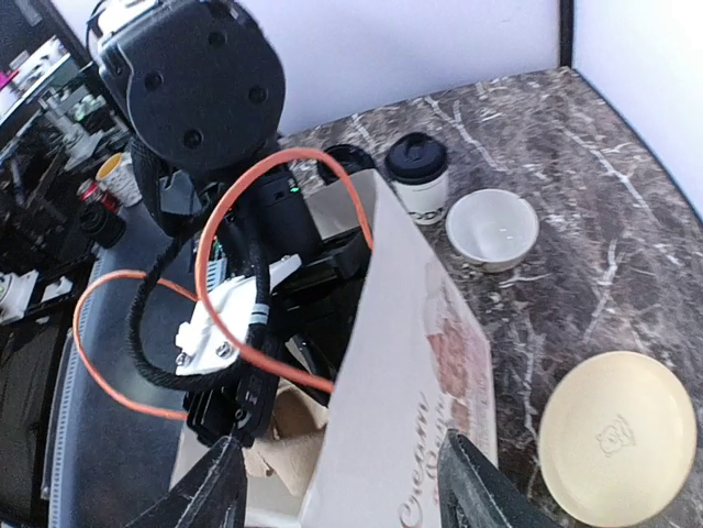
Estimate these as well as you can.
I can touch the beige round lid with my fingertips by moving 31.0 cm right, 22.3 cm down and 13.8 cm forward.
